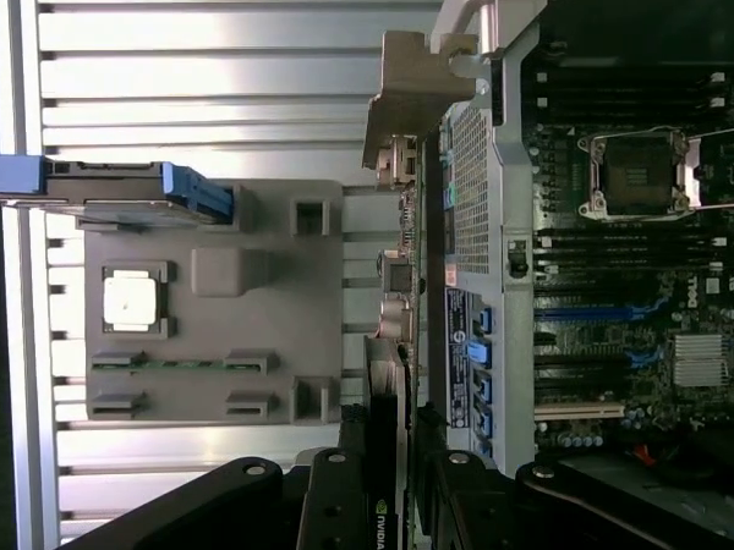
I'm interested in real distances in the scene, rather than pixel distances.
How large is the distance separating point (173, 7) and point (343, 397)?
37.0cm

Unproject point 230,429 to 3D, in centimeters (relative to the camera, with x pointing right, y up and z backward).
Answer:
(-12.0, -13.6, -42.1)

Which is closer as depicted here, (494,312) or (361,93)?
(494,312)

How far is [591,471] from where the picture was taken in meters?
0.38

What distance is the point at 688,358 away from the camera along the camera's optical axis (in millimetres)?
408

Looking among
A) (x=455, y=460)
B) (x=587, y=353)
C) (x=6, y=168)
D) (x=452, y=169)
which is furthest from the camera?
(x=587, y=353)

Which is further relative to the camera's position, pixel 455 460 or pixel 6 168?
pixel 6 168

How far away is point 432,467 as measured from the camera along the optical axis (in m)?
0.11

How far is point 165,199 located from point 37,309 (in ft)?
0.81

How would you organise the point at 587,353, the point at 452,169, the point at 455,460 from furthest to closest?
the point at 587,353 > the point at 452,169 > the point at 455,460

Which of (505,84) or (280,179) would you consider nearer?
(505,84)

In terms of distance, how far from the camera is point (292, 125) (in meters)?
0.42

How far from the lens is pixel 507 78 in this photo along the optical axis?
268mm

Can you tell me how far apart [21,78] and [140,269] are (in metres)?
0.20

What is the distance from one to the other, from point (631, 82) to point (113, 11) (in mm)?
447

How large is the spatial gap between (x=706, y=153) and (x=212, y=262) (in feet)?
1.36

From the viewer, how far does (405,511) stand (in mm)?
133

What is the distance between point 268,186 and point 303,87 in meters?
0.09

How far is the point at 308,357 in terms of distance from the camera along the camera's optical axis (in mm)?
420

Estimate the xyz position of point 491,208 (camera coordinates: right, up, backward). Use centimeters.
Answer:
(7.1, 3.8, -27.4)

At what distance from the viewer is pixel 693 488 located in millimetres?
347

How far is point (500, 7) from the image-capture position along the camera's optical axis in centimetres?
25.3

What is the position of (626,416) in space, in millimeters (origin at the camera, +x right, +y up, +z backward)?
(222, -121, -407)
